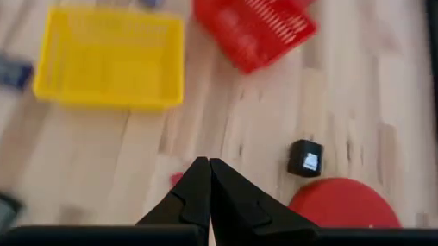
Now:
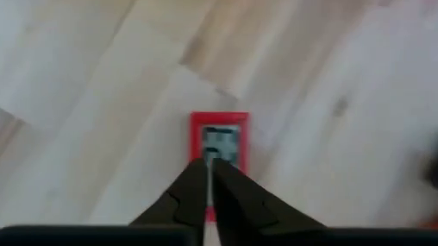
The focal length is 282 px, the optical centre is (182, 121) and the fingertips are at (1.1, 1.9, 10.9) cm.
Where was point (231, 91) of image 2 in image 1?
[186, 158]
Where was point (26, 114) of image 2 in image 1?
[83, 203]
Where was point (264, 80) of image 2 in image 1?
[201, 148]
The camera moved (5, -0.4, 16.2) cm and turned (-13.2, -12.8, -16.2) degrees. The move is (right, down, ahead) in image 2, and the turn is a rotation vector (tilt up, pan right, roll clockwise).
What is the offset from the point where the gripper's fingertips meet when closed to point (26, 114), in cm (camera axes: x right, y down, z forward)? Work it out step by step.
Match in image 1: (83, 203)
Lens distortion: small
Corrected for the turn = (83, 203) rotated by (13.2, 12.8, 16.2) degrees = (143, 114)
Disparity in x = 143 − 26 = 117 px
Pixels from centre = 143 − 182 = -39 px
Depth = (focal length × move right − pixels from centre × move ahead) ÷ disparity = (282 × 5 − (-39) × 16.2) ÷ 117 = (1410 − (-631.8)) ÷ 117 = 2041.8 ÷ 117 = 17.5 cm
Right of the camera = (x − centre x) × depth ÷ focal length = (26 − 182) × 17.5 ÷ 282 = -9.7 cm
Down from the camera = (y − centre y) × depth ÷ focal length = (114 − 121) × 17.5 ÷ 282 = -0.4 cm
Offset = (right, down, depth) − fingertips = (-9.7, -0.4, 17.5) − (1.1, 1.9, 10.9) = (-10.8, -2.3, 6.6) cm
Is that point where the fingertips would close? no
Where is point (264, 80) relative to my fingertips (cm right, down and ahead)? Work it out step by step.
Match in image 1: (201, 148)
Lens distortion: small, but there's too little parallax to triangulate reliably
Depth ≈ 18.2 cm
Right of the camera = (x − centre x) × depth ÷ focal length = (264 − 182) × 18.2 ÷ 282 = 5.3 cm
Down from the camera = (y − centre y) × depth ÷ focal length = (80 − 121) × 18.2 ÷ 282 = -2.6 cm
Offset = (right, down, depth) − fingertips = (5.3, -2.6, 18.2) − (1.1, 1.9, 10.9) = (4.2, -4.5, 7.3) cm
Is that point where the fingertips would close? no
